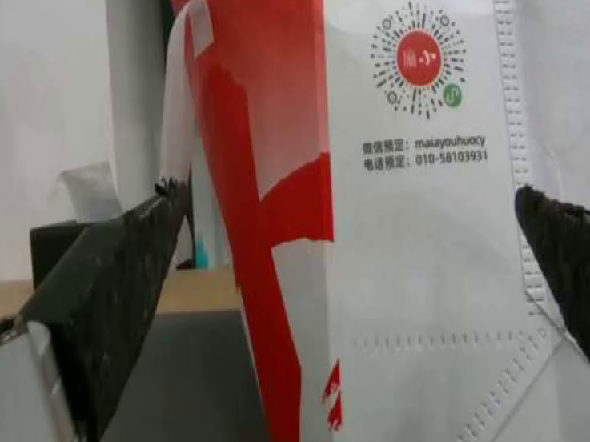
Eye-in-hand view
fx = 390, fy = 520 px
Query: Does the bag located at (411, 243) appear deeper in the image than the spot at (76, 188)?
Result: No.
Query: Estimate how far from the lens the spot at (274, 146) is.
Result: 207 millimeters or so.
Query: Depth of the spot at (443, 129) from the viewer?
Result: 184 millimeters or so.
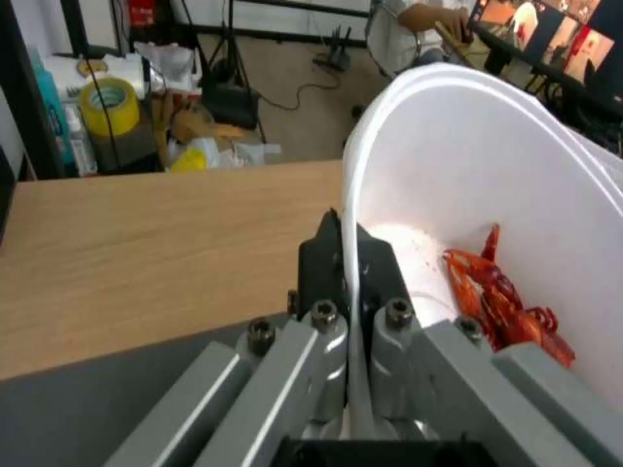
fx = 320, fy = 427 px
Query: Does the spot at (143, 342) appear deeper in the image than the bowl located at (493, 168)?
Result: Yes.
Query: Estimate how far from the lens the spot at (587, 73) is.
Result: 1064 millimeters or so.
Query: Depth of the spot at (427, 340) from the viewer?
Result: 82 millimeters or so.
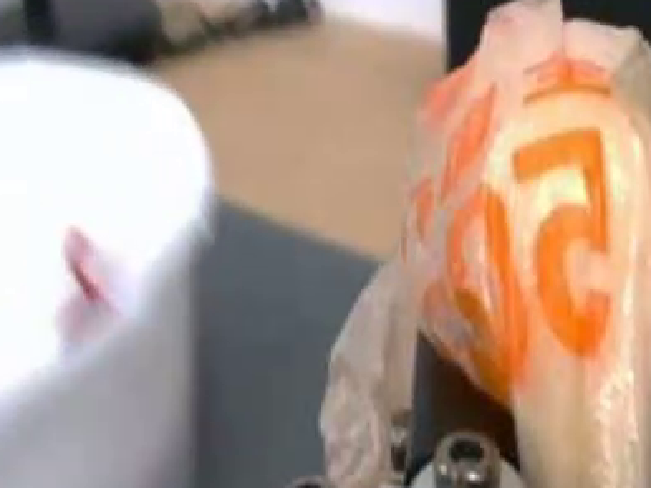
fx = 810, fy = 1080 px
Query: Does the spot at (317, 333) appear deeper in the image than the wrapped bun located at (573, 260)?
Result: Yes.
Query: Estimate how far from the lens the spot at (274, 430) is.
Result: 317 millimeters or so.
Query: Depth of the spot at (241, 396) from the viewer?
Result: 336 millimeters or so.
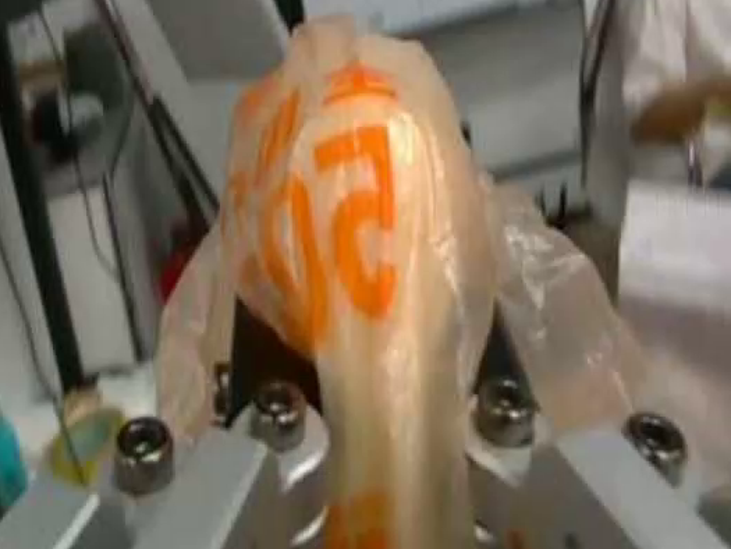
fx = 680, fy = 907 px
Query: Does the spot at (667, 275) appear deeper in the image than the beige bun located at (358, 222)?
Result: Yes.
Query: Estimate how far from the lens the spot at (514, 463) is.
Result: 96 millimeters or so.
Query: Depth of the spot at (24, 316) from the viewer?
Result: 1237 millimeters or so.
